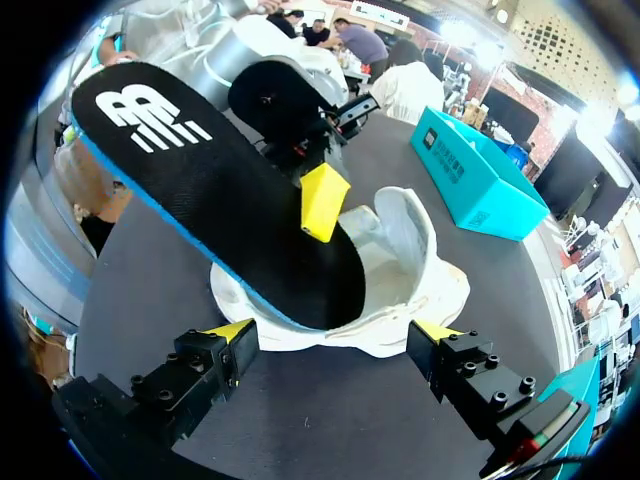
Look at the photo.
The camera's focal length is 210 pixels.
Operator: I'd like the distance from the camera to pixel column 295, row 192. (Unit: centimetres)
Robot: 12 centimetres
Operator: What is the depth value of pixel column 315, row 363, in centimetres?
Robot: 19 centimetres
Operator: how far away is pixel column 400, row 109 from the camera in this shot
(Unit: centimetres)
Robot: 88 centimetres
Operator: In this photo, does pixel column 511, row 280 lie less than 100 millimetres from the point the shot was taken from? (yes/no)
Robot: no
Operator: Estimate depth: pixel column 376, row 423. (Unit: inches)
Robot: 6 inches
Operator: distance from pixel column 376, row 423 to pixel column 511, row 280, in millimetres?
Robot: 400 millimetres
